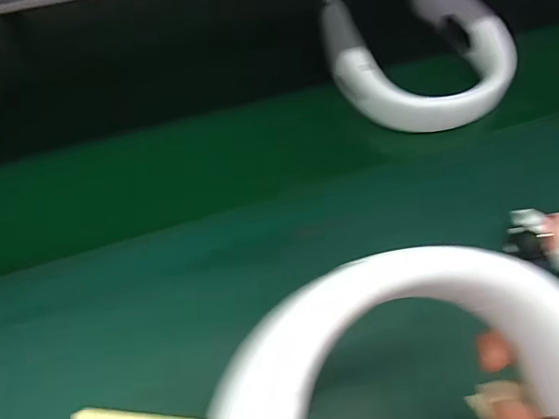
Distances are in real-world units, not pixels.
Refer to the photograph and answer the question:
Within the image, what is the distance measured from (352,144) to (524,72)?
0.778 feet

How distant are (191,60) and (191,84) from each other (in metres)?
0.043

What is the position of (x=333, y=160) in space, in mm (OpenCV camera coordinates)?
(57, -52, 472)

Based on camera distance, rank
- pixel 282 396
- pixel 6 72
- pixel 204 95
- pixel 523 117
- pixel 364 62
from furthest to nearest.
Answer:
pixel 6 72, pixel 204 95, pixel 523 117, pixel 364 62, pixel 282 396

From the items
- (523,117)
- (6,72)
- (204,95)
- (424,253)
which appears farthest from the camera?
(6,72)

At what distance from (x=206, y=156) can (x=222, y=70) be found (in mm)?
412

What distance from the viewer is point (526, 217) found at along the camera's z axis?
0.358 meters

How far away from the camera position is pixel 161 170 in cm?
46.2

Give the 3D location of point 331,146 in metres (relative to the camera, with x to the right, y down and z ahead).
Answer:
(0.056, -0.067, 0.474)

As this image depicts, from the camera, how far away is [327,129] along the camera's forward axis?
0.475 meters

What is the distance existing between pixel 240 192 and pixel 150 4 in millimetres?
491

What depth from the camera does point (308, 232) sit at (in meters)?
0.468

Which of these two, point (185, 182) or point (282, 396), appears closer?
point (282, 396)

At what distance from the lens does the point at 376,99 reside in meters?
0.453

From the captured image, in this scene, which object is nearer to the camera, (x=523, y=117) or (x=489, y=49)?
(x=489, y=49)

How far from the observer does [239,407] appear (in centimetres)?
14.2

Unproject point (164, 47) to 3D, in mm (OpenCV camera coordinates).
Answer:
(-205, -290, 826)

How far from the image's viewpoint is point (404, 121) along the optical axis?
17.65 inches

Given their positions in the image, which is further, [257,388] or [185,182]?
[185,182]

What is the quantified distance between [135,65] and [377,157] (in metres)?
0.583

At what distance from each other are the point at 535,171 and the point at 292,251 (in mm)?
318

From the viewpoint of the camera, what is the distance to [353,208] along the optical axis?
46.0 cm

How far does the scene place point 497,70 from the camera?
0.454 m
